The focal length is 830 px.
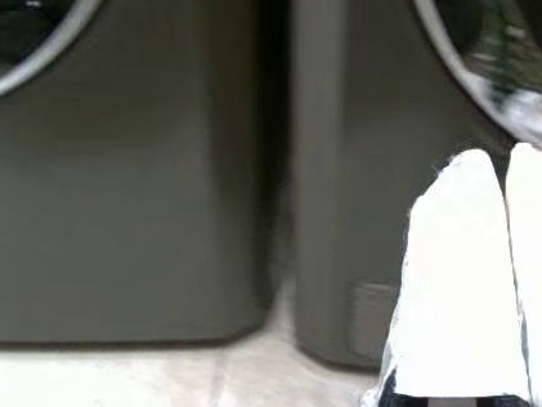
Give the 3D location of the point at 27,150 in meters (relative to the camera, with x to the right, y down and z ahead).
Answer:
(-0.203, -0.046, 0.761)

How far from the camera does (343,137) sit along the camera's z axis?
2.295ft

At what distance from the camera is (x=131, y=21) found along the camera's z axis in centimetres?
67.6

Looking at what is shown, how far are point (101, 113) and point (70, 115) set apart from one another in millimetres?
26

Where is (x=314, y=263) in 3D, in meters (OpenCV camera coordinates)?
(0.044, 0.058, 0.813)

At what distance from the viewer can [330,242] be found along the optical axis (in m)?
0.78

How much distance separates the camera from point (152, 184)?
781 millimetres

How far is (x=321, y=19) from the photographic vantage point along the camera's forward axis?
0.65 m

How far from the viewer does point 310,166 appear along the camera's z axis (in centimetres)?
74.2

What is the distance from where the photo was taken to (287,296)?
37.88 inches

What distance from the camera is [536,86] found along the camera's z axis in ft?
2.03

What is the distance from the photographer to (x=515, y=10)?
0.58 metres

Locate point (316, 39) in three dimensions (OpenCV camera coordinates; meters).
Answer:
(0.037, -0.129, 0.658)
